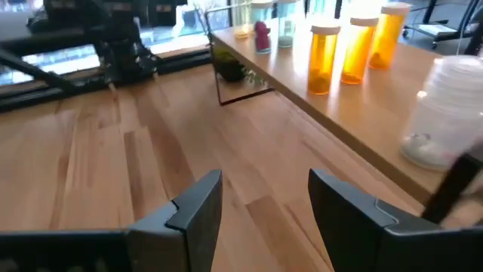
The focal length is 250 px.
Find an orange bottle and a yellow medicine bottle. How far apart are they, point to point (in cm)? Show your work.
Orange bottle: at (363, 25), depth ≈ 20.7 cm
Yellow medicine bottle: at (324, 30), depth ≈ 19.4 cm
Difference across the image ≈ 3.9 cm
Depth difference = 20.7 − 19.4 = 1.3 cm
Total distance = √(difference across the image² + depth difference²) = √(3.9² + 1.3²) = 4.1 cm
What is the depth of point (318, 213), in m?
0.095
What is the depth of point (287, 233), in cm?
28.0
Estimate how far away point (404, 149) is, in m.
0.161
